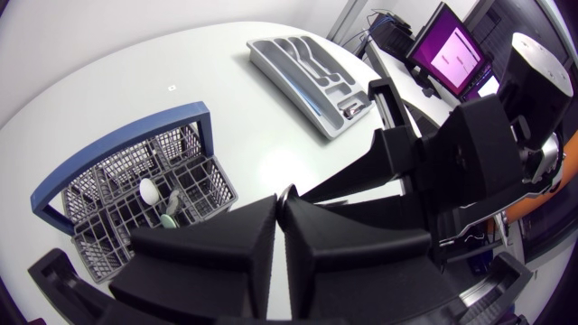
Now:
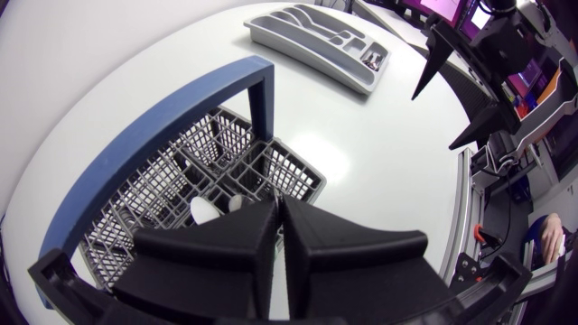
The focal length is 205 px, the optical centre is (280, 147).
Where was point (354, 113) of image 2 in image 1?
[311, 152]
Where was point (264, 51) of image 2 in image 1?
[256, 72]
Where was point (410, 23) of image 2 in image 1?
[415, 80]
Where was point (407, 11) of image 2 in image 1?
[417, 67]
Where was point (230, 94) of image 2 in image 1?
[171, 127]
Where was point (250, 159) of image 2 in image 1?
[191, 165]
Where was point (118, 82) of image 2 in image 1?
[126, 61]
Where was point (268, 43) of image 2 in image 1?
[261, 67]
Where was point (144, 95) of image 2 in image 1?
[142, 81]
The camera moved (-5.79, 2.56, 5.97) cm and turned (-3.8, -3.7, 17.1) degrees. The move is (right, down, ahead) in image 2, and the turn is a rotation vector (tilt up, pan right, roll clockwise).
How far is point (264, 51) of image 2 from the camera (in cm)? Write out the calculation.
In image 1: (256, 72)
Lens distortion: too large to triangulate
Estimated depth ≈ 47.6 cm
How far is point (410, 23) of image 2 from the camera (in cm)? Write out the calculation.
In image 1: (415, 80)
Lens distortion: too large to triangulate
Estimated depth ≈ 94.0 cm
